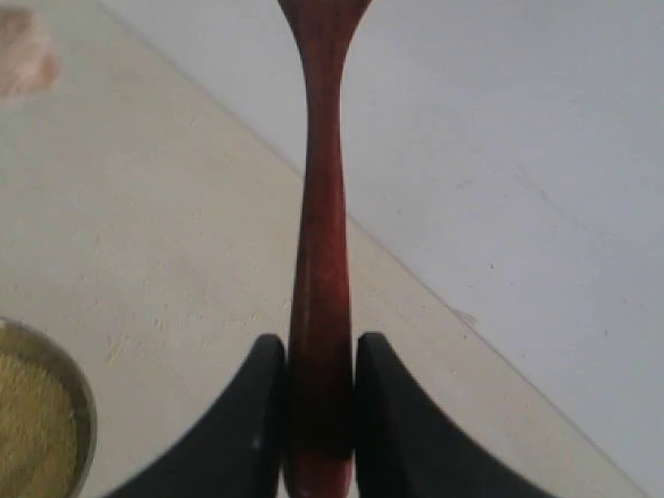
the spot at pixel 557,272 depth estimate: 46.1 centimetres
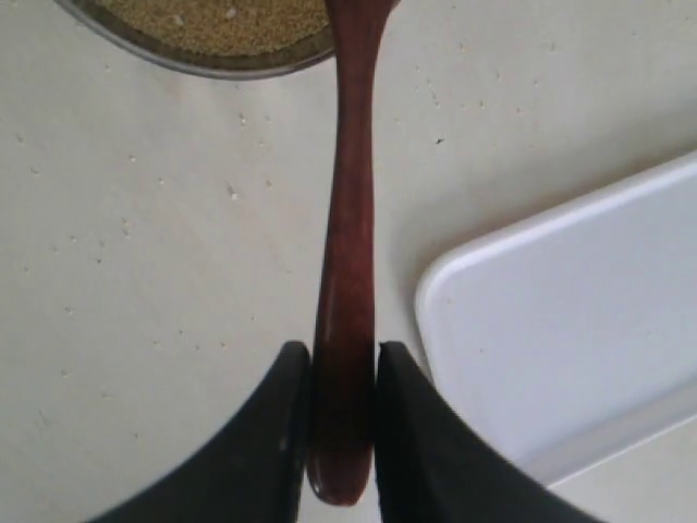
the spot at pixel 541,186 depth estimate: 29.4 centimetres
